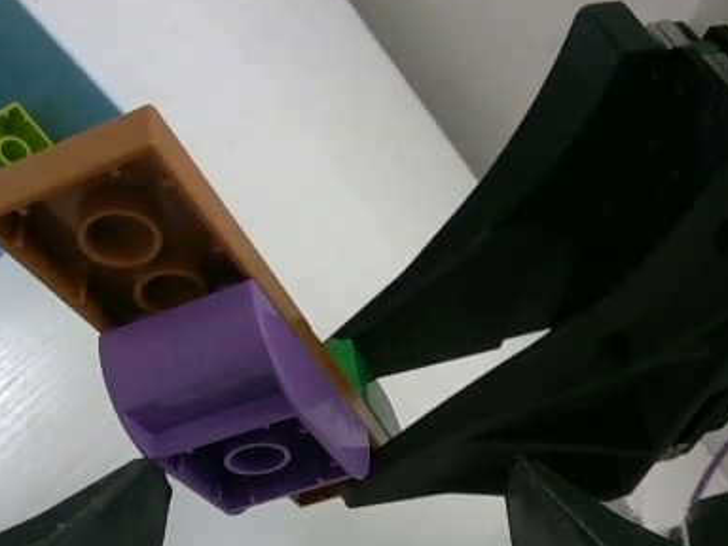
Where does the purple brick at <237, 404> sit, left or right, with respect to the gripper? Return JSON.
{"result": "left"}

